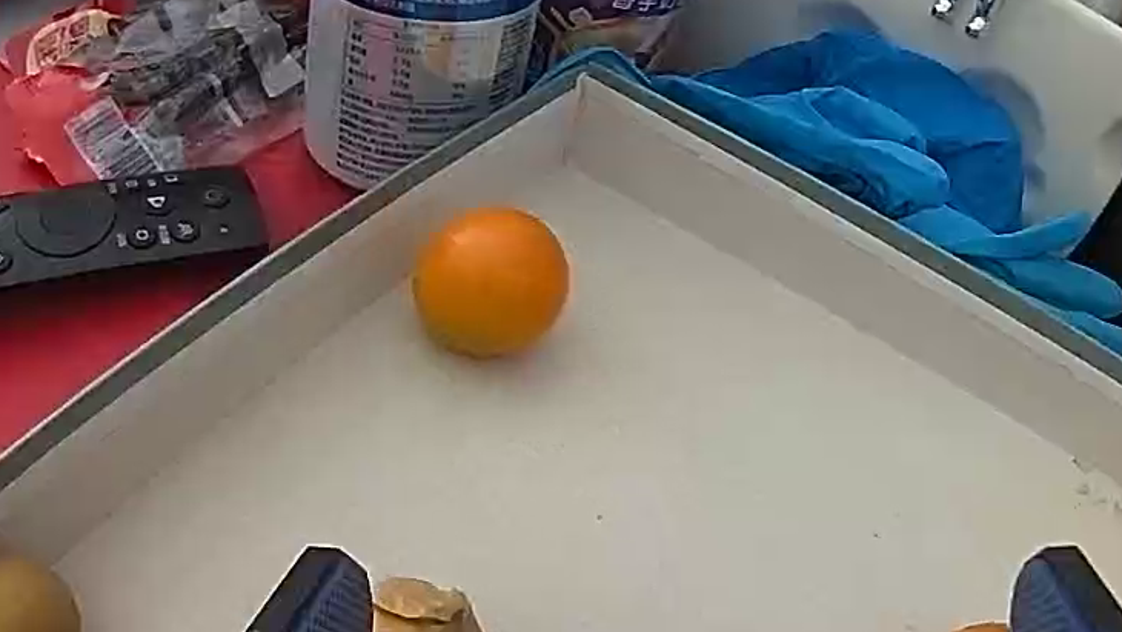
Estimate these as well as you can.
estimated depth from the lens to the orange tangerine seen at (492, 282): 8 in
